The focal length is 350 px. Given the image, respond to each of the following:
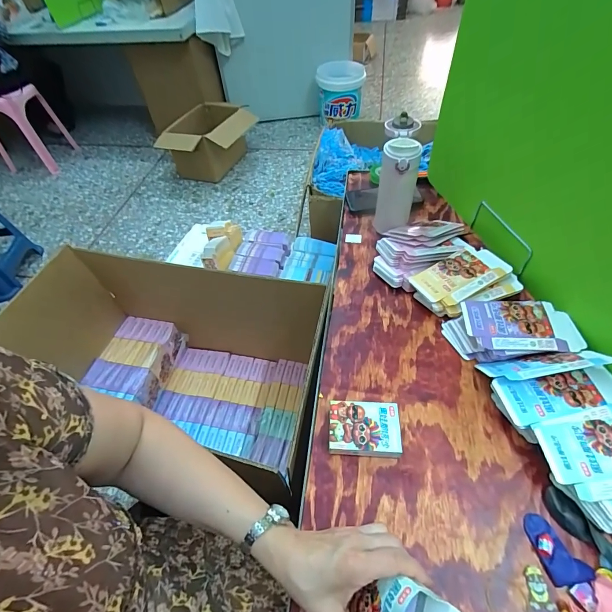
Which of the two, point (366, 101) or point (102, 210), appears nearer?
point (102, 210)

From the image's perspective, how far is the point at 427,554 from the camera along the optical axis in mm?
390

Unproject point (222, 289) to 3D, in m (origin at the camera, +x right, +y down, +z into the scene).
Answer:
(-0.171, -0.034, 0.712)

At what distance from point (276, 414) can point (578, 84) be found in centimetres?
90.1

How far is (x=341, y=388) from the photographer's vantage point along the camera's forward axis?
1.708 ft

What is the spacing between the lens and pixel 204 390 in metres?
0.888

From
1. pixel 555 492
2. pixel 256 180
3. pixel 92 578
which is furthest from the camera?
pixel 256 180

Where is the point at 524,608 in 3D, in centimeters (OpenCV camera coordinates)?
(22.3, 30.9, 35.8)

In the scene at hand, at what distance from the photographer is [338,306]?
0.620 metres

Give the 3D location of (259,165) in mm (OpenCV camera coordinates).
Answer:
(-272, -829, 2067)

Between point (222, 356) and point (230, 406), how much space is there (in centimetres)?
14.9

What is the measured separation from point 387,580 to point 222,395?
62.8cm

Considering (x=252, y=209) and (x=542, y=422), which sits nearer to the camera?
(x=542, y=422)

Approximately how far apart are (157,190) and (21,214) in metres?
0.793

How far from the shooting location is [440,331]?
0.568 meters

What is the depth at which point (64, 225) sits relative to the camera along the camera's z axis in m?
1.913

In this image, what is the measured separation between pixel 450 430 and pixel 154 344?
68.7cm

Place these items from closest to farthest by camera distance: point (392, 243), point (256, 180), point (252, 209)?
1. point (392, 243)
2. point (252, 209)
3. point (256, 180)

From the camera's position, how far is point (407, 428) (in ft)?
1.573

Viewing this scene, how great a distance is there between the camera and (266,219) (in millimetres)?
1753

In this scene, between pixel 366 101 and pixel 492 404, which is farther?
pixel 366 101

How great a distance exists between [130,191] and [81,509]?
7.271 ft

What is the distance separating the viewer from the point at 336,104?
6.453ft
